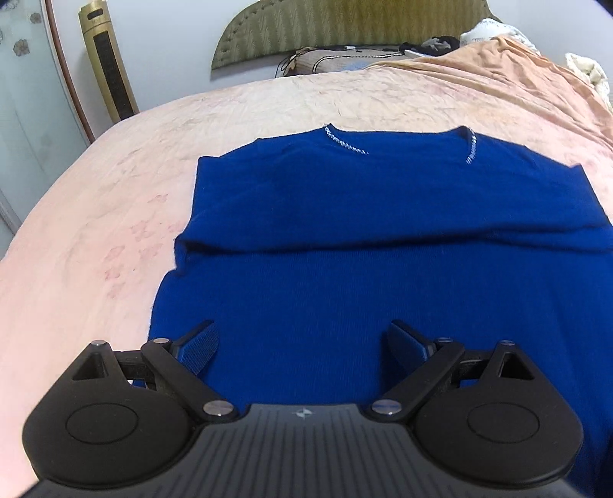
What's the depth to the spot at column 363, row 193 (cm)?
About 22.1 cm.
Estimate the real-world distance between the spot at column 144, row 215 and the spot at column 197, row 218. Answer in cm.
My estimate is 9.4 cm.
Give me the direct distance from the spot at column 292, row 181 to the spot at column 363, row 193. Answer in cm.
The distance is about 5.9 cm.
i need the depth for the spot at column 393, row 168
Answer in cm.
The depth is 24.5 cm.
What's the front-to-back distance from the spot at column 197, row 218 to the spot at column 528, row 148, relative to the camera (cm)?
The gap is 6.1 cm.
